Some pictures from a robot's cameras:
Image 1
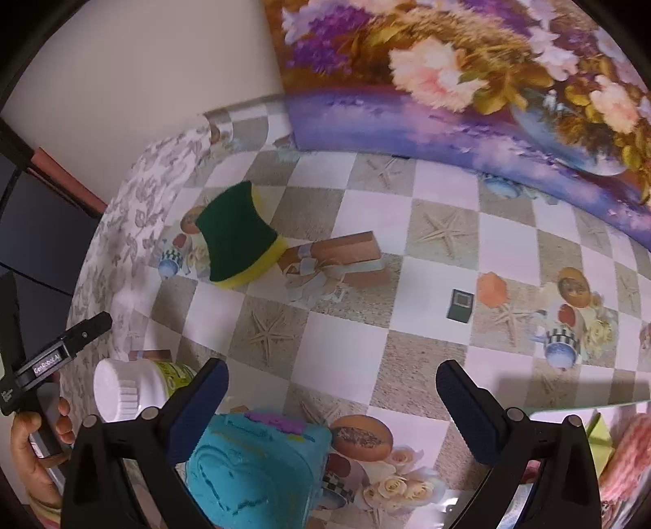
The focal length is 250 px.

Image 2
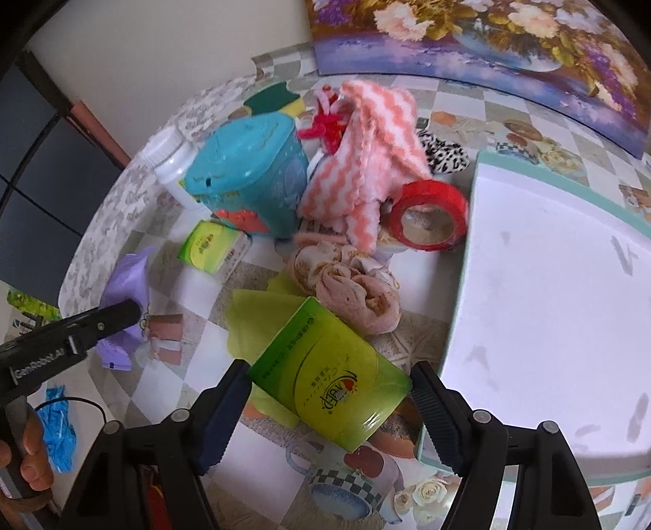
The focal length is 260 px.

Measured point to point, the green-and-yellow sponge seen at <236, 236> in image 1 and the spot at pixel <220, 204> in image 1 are 2.0 inches apart.
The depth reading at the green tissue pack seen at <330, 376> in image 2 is 4.0 inches.
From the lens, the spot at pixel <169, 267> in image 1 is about 10.4 inches away.
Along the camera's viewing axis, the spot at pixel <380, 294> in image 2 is 5.8 inches out.
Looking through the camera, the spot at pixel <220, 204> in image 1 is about 9.1 inches away.
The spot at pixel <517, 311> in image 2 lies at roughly 5.6 inches from the camera.
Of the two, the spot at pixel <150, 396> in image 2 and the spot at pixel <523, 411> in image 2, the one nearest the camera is the spot at pixel <523, 411> in image 2.
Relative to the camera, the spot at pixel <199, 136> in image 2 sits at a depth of 15.7 inches.
